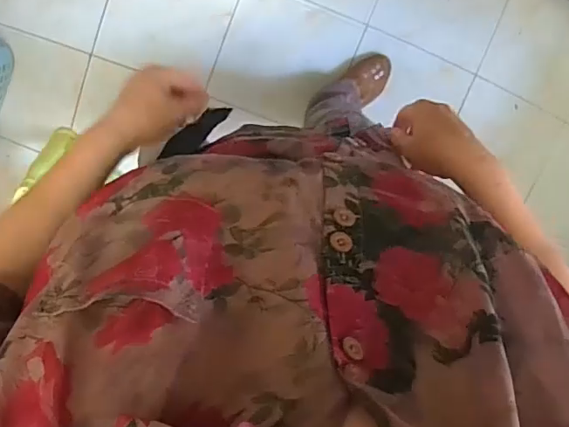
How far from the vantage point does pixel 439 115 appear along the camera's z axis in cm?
50.2

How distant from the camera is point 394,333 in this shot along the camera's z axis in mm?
262

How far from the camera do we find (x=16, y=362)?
20.4 centimetres

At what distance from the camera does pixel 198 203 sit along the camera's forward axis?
294mm

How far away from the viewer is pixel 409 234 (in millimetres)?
309

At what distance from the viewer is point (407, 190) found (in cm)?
33.5

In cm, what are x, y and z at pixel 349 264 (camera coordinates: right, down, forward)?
(3.4, 2.7, 28.2)

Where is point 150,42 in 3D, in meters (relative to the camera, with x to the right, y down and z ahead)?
(-0.317, -0.406, 1.205)

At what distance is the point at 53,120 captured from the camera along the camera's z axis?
50.17 inches

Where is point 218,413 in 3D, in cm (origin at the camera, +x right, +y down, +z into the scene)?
(-2.6, 8.2, 20.7)

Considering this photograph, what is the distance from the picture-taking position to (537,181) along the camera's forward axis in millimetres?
1291

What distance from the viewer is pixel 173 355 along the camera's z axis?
0.22 meters
